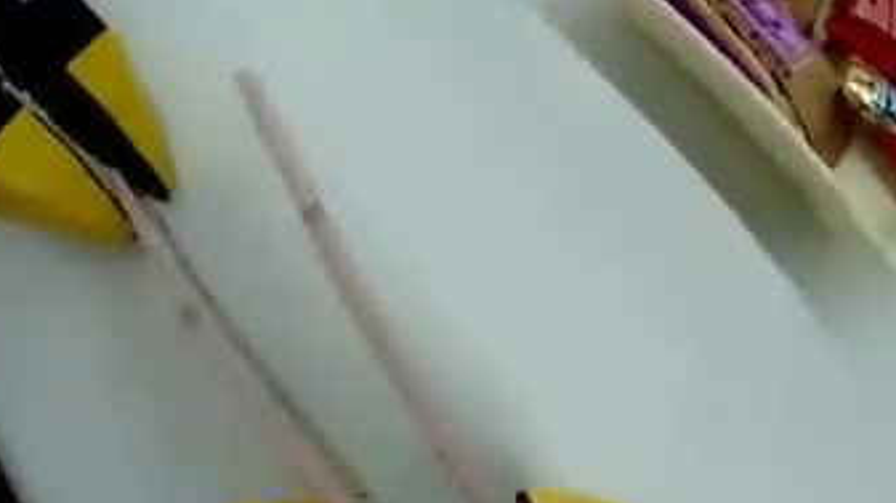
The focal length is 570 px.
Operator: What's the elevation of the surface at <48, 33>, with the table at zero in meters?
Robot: 0.028
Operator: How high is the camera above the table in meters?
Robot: 0.129
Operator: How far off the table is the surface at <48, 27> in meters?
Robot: 0.028
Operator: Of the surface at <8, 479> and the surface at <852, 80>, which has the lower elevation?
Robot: surface at <8, 479>
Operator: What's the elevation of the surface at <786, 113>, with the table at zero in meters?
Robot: 0.023
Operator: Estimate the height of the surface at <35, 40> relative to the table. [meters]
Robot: 0.029
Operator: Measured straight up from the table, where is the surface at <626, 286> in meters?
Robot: 0.000
